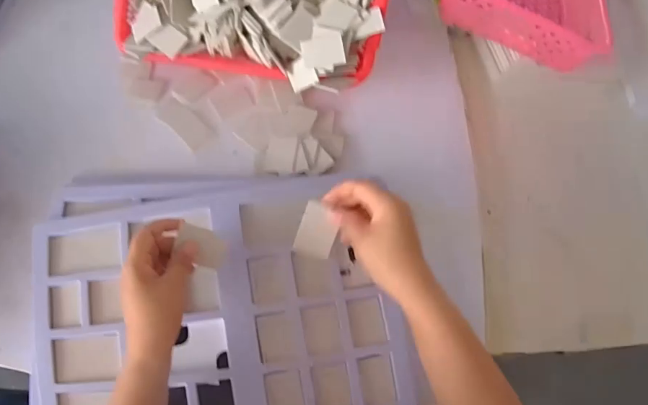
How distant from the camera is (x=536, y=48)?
602 millimetres

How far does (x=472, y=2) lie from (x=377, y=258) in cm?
41.4

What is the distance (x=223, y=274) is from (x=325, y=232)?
127 millimetres

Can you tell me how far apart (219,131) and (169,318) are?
296 millimetres

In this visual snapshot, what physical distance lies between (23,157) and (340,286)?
0.537m

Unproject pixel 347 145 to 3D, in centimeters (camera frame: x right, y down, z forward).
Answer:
(3.1, -7.7, 59.6)

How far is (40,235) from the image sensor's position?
477 millimetres

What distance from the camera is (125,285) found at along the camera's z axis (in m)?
0.371

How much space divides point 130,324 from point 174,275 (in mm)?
62

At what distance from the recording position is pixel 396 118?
0.623 meters

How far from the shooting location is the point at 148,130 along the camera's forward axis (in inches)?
23.48

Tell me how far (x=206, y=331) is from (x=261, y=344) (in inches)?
2.44

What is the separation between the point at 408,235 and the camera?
1.326 ft

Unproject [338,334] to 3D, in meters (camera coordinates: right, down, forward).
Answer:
(0.017, 0.141, 0.465)

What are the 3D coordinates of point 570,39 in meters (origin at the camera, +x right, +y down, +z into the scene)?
(0.378, -0.249, 0.567)

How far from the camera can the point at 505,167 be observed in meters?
0.641

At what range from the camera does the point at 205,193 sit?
1.744 ft

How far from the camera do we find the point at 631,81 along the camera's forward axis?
0.775 metres
